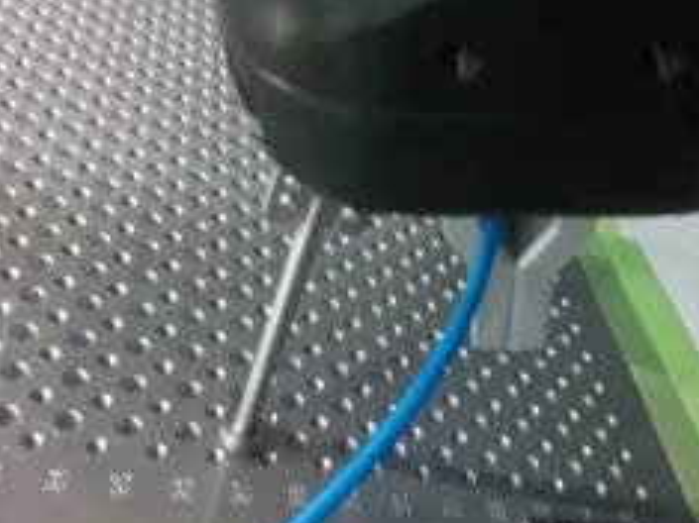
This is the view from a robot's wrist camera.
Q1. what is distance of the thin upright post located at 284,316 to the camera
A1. 30.2 cm.

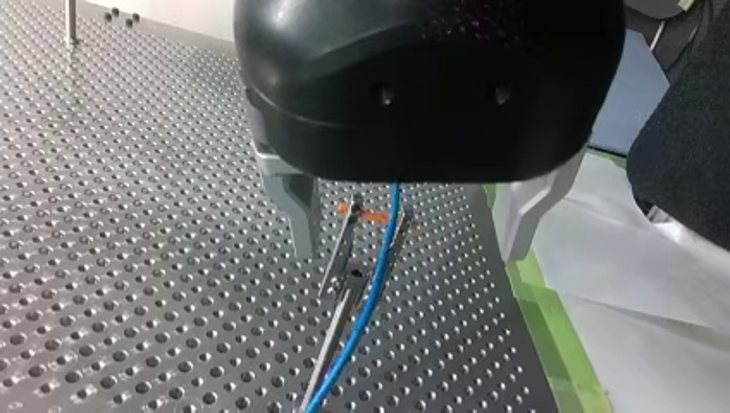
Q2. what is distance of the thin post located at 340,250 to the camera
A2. 25.8 cm.

